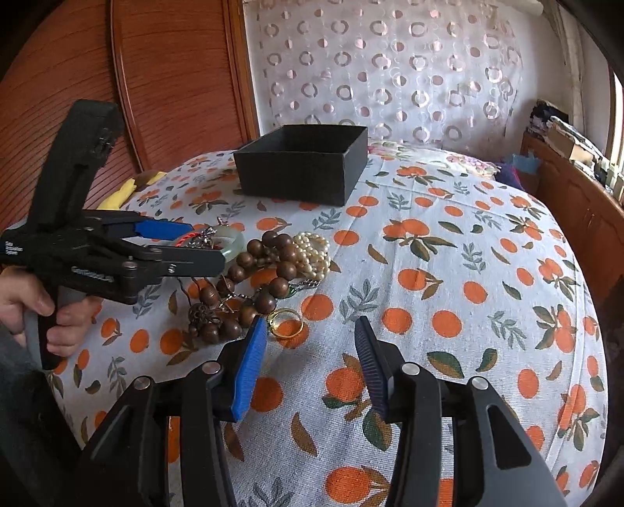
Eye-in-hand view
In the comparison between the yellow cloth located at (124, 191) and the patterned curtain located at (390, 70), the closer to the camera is the yellow cloth.
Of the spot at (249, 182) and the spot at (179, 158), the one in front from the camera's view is the spot at (249, 182).
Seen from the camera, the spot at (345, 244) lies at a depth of 20cm.
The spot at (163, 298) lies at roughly 17cm from the camera.
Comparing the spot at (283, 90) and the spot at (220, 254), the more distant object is the spot at (283, 90).
